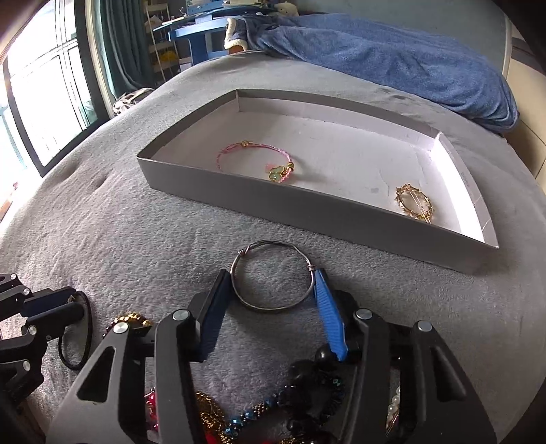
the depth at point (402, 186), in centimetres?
15.8
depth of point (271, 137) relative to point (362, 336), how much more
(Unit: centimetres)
15.5
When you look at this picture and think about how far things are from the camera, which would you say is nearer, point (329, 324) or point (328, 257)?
point (329, 324)
